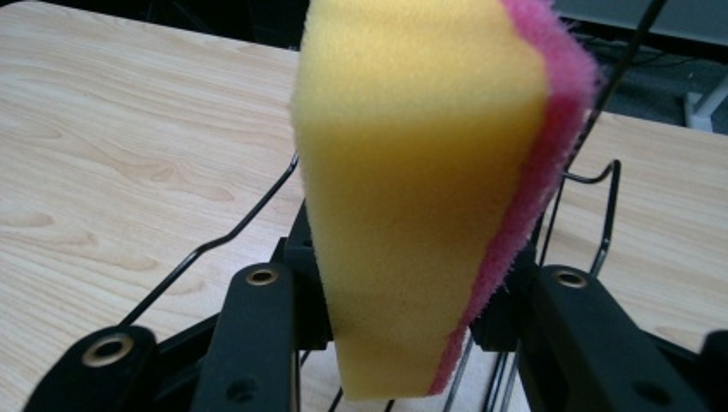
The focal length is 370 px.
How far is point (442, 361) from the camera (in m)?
0.08
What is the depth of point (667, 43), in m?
1.43
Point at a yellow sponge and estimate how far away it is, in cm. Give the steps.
Position in the image: (421, 181)
Edge pixels: (306, 199), (548, 199)
Span in the image = 548 - 306 = 242 px
Real span ≈ 2.8 cm
Distance from the camera = focal length × real span / span in the image = 370 × 2.8 / 242 = 4.3 cm
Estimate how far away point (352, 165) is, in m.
0.04
